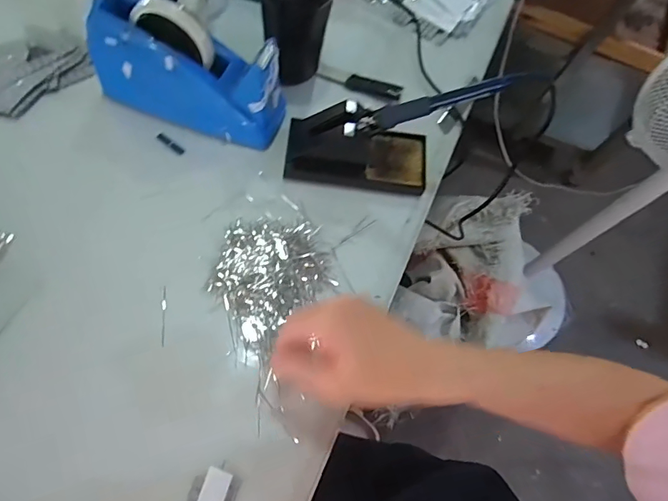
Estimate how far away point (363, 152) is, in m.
0.46
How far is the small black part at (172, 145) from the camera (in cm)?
52.5
